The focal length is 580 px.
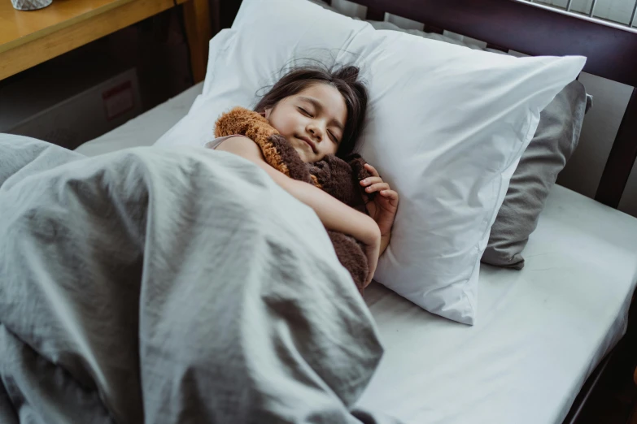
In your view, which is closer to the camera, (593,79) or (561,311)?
(561,311)

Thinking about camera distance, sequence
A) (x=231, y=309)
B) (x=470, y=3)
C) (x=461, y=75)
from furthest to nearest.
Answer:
(x=470, y=3)
(x=461, y=75)
(x=231, y=309)

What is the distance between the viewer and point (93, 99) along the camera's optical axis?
183 centimetres

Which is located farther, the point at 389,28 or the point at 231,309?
the point at 389,28

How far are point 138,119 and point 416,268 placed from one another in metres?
0.91

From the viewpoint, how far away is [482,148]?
1.02 m

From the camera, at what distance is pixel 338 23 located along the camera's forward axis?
4.13 feet

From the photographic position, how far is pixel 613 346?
3.94ft

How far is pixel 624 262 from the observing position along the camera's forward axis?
118cm

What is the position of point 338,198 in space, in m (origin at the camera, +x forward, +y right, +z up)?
(1.08, 0.04, 0.02)

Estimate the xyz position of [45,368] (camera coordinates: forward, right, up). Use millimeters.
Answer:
(736, -345, -198)

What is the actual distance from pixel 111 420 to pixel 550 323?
78 cm

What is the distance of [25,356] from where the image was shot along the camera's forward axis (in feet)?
2.42

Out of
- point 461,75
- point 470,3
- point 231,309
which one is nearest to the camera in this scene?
point 231,309

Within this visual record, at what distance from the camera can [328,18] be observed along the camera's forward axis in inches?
50.1

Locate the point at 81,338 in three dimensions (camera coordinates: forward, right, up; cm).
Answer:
(73, -30, -16)

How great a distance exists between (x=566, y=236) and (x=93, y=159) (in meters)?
0.94

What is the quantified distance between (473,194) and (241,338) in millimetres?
553

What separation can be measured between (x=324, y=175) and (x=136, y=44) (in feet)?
4.70

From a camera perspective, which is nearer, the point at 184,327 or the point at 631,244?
the point at 184,327

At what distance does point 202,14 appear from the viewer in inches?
69.3

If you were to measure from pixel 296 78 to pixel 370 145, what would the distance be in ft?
0.72

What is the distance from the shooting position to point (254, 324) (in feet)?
2.26
